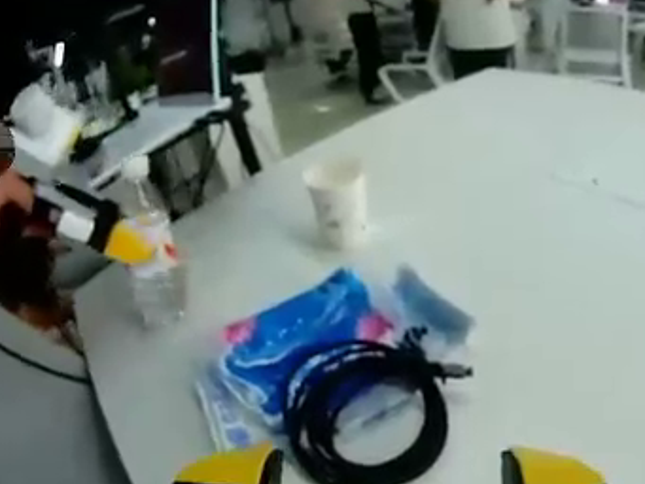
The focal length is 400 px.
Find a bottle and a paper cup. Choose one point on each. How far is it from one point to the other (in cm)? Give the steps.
Bottle: at (159, 280), depth ≈ 34.5 cm
Paper cup: at (345, 214), depth ≈ 41.0 cm
Gap in the image plane ≈ 18.9 cm
Depth gap = 41.0 − 34.5 = 6.5 cm
Distance = √(gap in the image plane² + depth gap²) = √(18.9² + 6.5²) = 20.0 cm
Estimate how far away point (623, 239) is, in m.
0.370
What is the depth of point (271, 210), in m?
0.546
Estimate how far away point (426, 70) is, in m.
2.152
